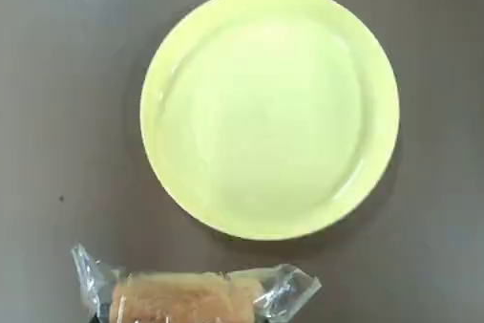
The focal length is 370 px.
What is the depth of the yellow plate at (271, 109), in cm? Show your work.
Real span ~ 18.7 cm
Opposite edges: (140, 112), (398, 112)
Span in pixels = 398 - 140 = 258 px
Distance = focal length * real span / span in pixels = 370 * 18.7 / 258 = 26.8 cm
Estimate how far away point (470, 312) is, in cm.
27.0
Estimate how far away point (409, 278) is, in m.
0.275
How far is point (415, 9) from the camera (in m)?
0.279
